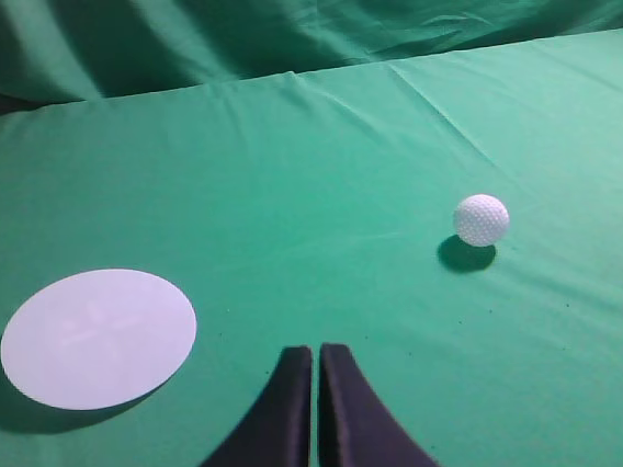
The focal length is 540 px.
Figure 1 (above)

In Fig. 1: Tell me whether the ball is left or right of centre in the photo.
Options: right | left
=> right
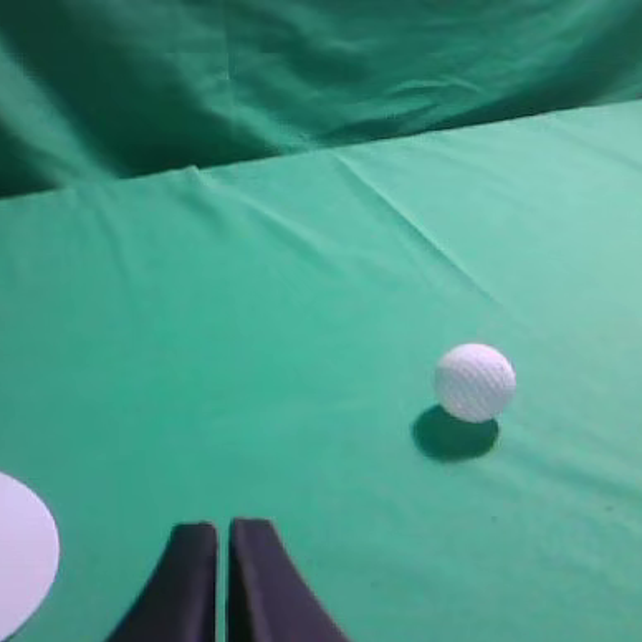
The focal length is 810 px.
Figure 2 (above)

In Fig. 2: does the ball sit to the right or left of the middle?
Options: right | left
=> right
